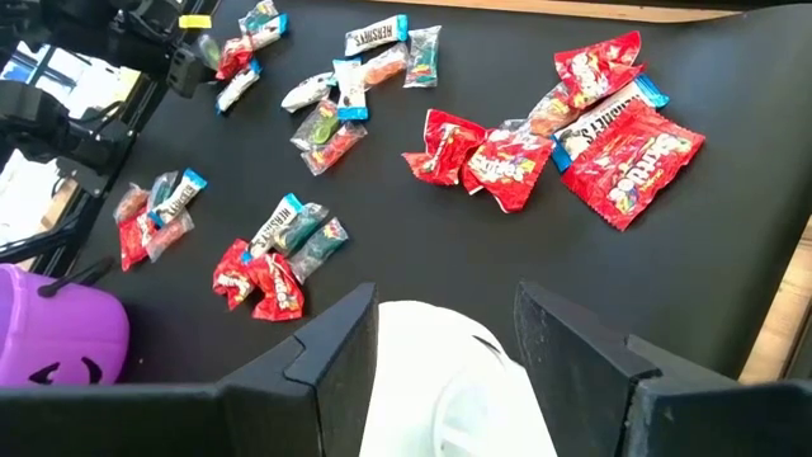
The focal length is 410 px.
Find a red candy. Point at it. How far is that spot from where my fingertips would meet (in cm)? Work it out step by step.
Where the fingertips would meet: at (453, 297), depth: about 10.9 cm
Red candy: at (627, 165), depth: about 30.3 cm
Forward = object depth - fingertip depth = 30.3 - 10.9 = 19.4 cm
Right of the fingertips: about 14.8 cm
Down from the fingertips: about -6.5 cm
Total distance = sqrt(forward^2 + right^2 + down^2) = sqrt(19.4^2 + 14.8^2 + (-6.5)^2) = 25.3 cm
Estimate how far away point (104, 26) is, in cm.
46.3
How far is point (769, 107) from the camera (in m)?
0.277
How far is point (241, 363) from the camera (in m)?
0.437
